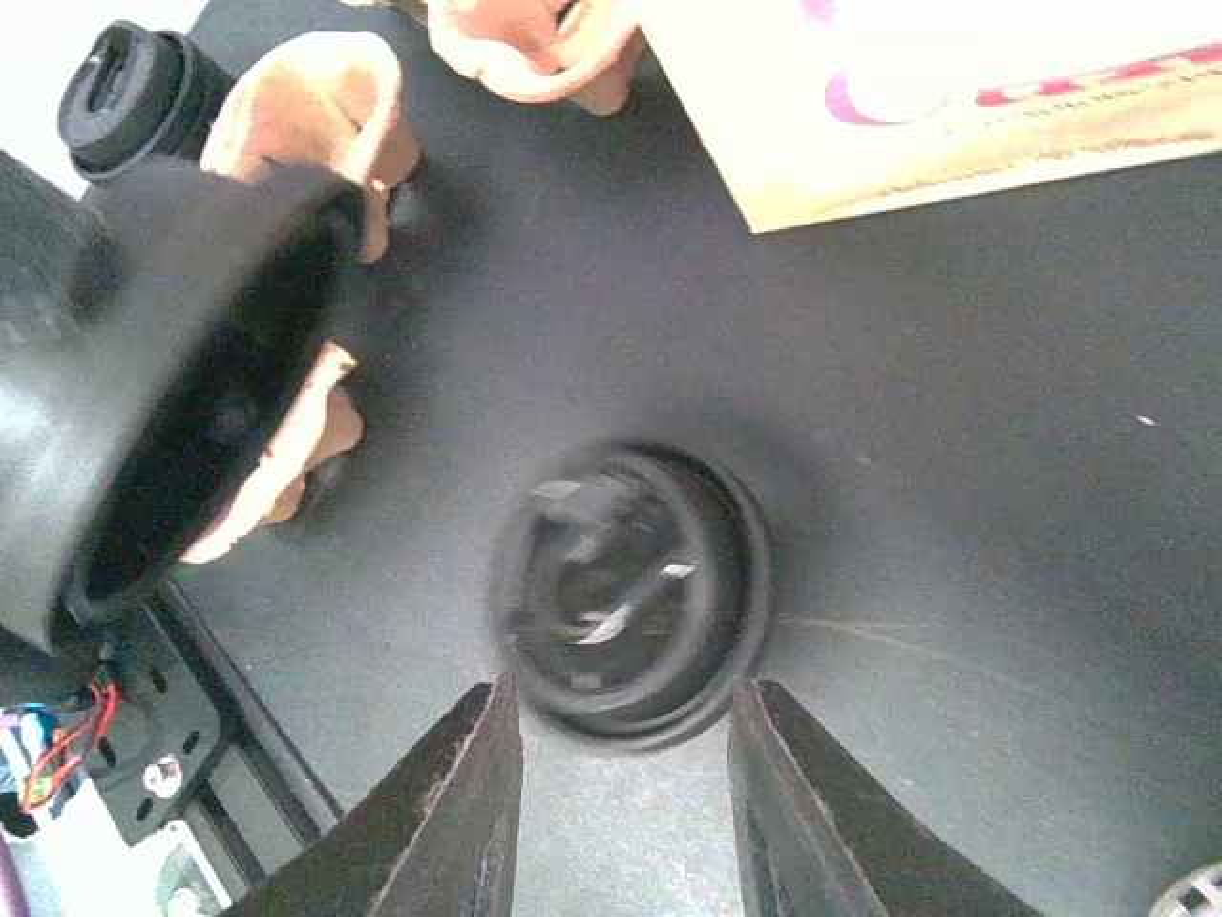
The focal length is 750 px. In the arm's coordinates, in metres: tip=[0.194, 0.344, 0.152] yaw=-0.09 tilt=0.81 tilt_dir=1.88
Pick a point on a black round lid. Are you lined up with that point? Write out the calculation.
Black round lid: pixel (631, 577)
Spot straight below the gripper: (803, 692)
Gap right in the picture ≈ -0.042 m
Gap up in the picture ≈ 0.033 m
Picture right, in the arm's axes = (cos(yaw), sin(yaw)) = (cos(-0.09), sin(-0.09)) = (0.996, -0.090)
Picture up, in the arm's axes = (-sin(yaw), cos(yaw)) = (0.090, 0.996)
Move = gap right × picture right + gap up × picture up = -0.042 × (0.996, -0.090) + 0.033 × (0.090, 0.996) = (-0.039, 0.037) m
Target = tip + move = (0.194, 0.344) + (-0.039, 0.037) = (0.155, 0.381) m
Distance to move = √((-0.039)² + 0.037²) = 0.054 m
Lined up (within 0.02 m)? 0.054 ≥ 0.02, so no
